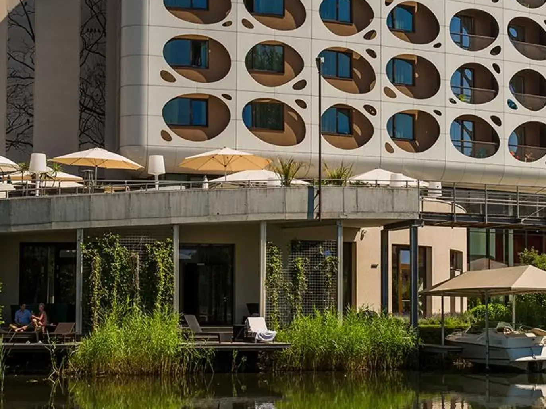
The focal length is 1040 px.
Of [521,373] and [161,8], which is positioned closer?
[521,373]

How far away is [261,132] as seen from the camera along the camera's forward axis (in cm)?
4122

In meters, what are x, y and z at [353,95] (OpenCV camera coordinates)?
(3.29, -4.50, 42.47)

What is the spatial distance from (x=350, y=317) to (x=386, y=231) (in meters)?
3.76

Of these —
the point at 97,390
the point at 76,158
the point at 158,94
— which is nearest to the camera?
the point at 97,390

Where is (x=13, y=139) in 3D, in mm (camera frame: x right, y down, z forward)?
(-10042, -2537, 41710)

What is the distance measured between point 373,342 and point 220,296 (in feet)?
21.5

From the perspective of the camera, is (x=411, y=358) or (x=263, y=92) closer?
(x=411, y=358)

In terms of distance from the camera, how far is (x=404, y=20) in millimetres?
44170

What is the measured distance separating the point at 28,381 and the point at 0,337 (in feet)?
3.80

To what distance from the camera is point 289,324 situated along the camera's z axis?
27.2m

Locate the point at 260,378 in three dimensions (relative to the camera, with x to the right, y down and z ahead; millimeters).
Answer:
(-279, 4096, 24496)

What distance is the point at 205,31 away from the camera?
4090cm

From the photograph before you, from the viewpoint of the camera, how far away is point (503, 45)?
147 ft

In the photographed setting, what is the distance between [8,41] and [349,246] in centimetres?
1787

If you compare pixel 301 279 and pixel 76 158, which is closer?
pixel 301 279

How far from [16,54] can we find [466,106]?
18521 millimetres

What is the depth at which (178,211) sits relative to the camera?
27.5 meters

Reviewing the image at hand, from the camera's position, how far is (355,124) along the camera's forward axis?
42.7 meters

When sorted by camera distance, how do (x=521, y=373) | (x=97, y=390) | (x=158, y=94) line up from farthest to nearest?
(x=158, y=94), (x=521, y=373), (x=97, y=390)

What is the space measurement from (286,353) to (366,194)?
5.16 m

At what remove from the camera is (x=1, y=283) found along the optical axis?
28522 mm

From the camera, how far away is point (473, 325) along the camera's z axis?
28.5 m
